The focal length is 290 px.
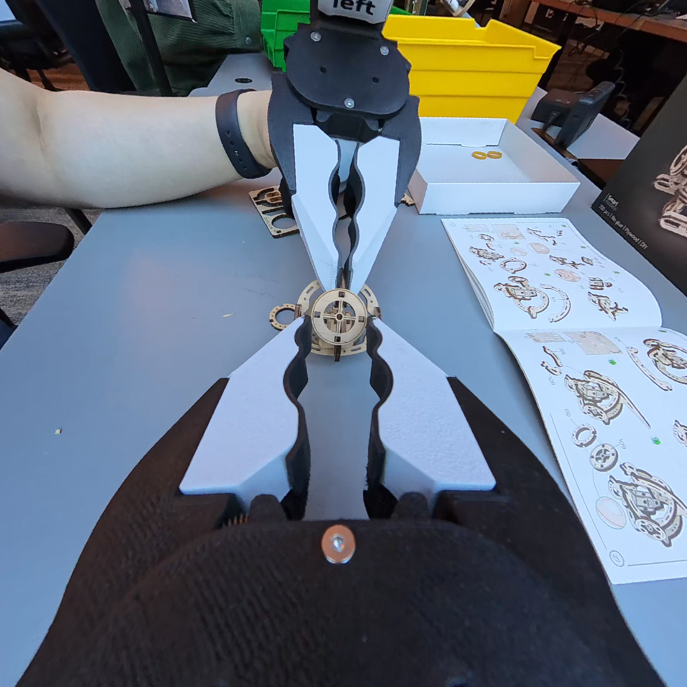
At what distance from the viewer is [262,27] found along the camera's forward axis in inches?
25.99

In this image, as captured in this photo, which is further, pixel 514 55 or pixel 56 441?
pixel 514 55

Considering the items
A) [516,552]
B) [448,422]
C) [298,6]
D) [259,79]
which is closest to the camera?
[516,552]

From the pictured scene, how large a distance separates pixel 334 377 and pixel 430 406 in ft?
0.383

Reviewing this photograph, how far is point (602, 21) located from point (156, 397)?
280.3 cm

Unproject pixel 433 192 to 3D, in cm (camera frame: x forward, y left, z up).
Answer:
(29.5, -9.2, 15.5)

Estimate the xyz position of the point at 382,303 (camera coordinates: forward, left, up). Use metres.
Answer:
(0.237, -0.032, 0.033)

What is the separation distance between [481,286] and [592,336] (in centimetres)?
8.7

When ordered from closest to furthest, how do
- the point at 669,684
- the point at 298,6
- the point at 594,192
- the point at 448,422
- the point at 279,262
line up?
the point at 448,422
the point at 669,684
the point at 279,262
the point at 594,192
the point at 298,6

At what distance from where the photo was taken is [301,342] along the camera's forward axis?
12.0 cm

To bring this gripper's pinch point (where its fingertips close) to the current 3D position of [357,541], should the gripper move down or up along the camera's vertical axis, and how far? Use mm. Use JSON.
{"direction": "down", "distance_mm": 48}

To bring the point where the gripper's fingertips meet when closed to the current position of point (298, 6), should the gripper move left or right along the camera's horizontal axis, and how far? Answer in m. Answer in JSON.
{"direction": "left", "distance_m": 0.099}

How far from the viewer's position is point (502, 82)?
0.392 metres

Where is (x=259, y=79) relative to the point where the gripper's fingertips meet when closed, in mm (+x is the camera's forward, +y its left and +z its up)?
(447, 174, 535)

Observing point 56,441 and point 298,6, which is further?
point 298,6

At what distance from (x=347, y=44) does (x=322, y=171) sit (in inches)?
3.05

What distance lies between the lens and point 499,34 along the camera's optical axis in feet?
1.525

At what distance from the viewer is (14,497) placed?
14.7 cm

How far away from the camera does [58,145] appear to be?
0.251 metres

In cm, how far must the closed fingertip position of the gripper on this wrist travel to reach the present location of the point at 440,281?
14.1

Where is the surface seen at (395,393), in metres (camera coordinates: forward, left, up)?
(0.088, -0.016, -0.015)

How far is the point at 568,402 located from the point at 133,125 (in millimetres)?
401

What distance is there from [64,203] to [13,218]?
1862 mm

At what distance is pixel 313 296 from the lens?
235 mm

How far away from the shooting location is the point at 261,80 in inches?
23.66

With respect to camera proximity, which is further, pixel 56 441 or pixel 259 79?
pixel 259 79

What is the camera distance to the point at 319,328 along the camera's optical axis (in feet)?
0.497
